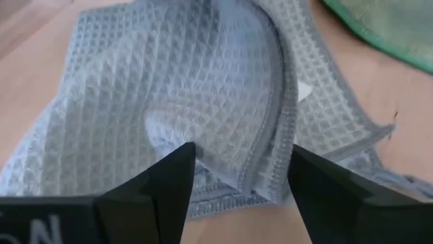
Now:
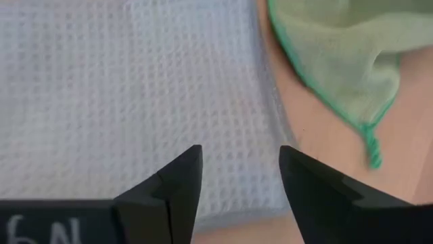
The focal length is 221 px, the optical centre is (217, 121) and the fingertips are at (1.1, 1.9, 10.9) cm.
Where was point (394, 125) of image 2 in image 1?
out of view
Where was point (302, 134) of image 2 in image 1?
[371, 91]
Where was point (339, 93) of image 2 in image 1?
[410, 43]
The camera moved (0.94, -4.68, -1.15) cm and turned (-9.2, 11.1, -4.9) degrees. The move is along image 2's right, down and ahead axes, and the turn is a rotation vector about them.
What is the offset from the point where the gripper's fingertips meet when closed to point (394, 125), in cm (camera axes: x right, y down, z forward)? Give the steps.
Same point in image 1: out of view, so can't triangulate
Estimated depth ~ 17.5 cm
Right of the camera ~ 14.2 cm
Down from the camera ~ 0.3 cm
From the fingertips = (right, down, depth) - fingertips = (14.2, 0.3, 17.5) - (1.1, 1.9, 10.9) = (13.1, -1.6, 6.6) cm
Between the fingers? no
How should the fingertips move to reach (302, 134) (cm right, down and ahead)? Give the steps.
Same point in image 1: (371, 91)
Lens distortion: small
Corrected for the turn = (371, 91) rotated by (9.2, -11.1, 4.9) degrees = (321, 70)
Parallax in y = 70 - 134 = -64 px
Pixels from centre = 70 - 121 = -51 px
Depth = (focal length * move down - pixels from centre * move ahead) / parallax = (221 * (-4.68) - (-51) * (-1.15)) / (-64) = (-1034.28 - 58.65) / (-64) = -1092.93 / (-64) = 17.1 cm
Right of the camera = (x - centre x) * depth / focal length = (302 - 217) * 17.1 / 221 = 6.6 cm
Down from the camera = (y - centre y) * depth / focal length = (134 - 121) * 17.1 / 221 = 1.0 cm
From the fingertips = (right, down, depth) - fingertips = (6.6, 1.0, 17.1) - (1.1, 1.9, 10.9) = (5.5, -0.9, 6.2) cm
Between the fingers? no
